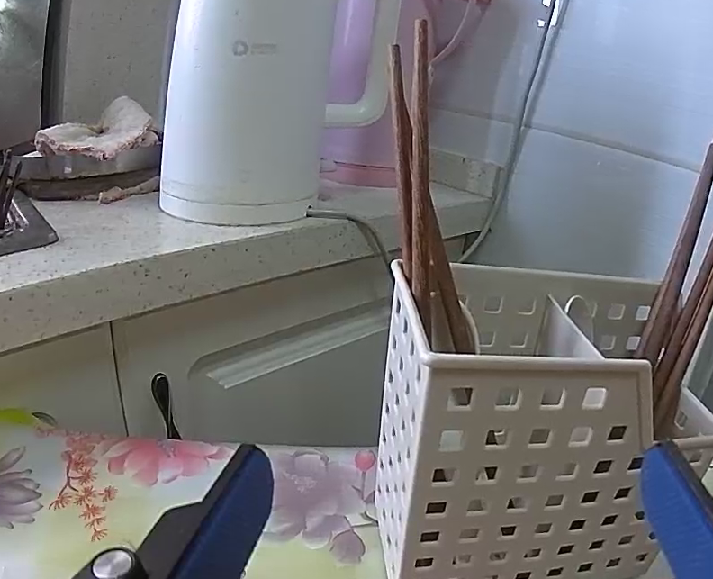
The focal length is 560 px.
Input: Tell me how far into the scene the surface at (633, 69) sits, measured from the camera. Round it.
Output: Approx. 50 cm.
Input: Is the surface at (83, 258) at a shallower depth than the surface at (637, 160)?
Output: Yes.
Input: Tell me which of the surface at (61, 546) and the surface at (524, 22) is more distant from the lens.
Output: The surface at (524, 22).
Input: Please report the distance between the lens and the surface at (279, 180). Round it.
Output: Approx. 46 cm.
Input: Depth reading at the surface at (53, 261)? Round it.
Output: Approx. 35 cm.
